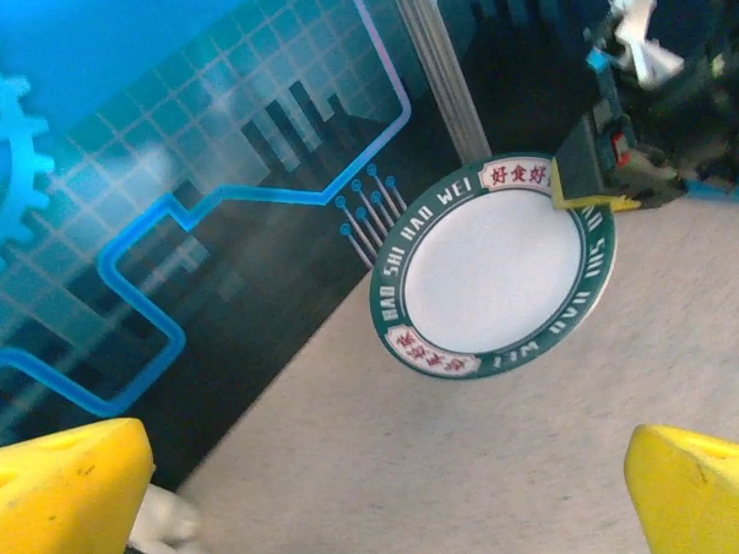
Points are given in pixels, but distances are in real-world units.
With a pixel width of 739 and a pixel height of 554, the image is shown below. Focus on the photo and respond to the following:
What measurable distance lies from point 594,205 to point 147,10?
0.474 m

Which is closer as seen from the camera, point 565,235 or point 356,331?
point 565,235

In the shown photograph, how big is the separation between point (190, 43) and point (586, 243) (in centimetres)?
46.1

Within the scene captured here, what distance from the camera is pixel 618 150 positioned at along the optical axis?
0.268 m

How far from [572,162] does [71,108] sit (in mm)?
464

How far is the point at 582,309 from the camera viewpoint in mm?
297

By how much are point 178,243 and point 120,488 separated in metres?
0.516

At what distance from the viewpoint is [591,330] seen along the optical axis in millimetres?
513

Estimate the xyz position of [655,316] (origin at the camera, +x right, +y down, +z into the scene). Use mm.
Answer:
(298, 42, 489)

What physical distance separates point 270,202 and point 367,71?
23.7cm

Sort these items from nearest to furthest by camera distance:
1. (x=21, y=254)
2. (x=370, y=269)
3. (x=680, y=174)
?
(x=680, y=174), (x=21, y=254), (x=370, y=269)

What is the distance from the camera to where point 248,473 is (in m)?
0.600

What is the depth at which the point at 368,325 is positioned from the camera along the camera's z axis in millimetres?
681

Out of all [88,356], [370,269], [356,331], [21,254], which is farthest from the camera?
[370,269]

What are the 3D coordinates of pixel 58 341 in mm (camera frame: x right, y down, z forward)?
(-329, 68, 507)

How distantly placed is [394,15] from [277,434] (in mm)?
605

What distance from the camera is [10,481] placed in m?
0.072

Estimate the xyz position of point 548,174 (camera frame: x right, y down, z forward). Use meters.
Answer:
(0.141, -0.081, 0.371)

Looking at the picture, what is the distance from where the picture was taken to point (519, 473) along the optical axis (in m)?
0.447

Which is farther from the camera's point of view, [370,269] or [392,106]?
[370,269]

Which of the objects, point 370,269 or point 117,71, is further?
point 370,269

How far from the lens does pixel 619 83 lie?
0.904ft

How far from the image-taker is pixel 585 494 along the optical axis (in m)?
0.409
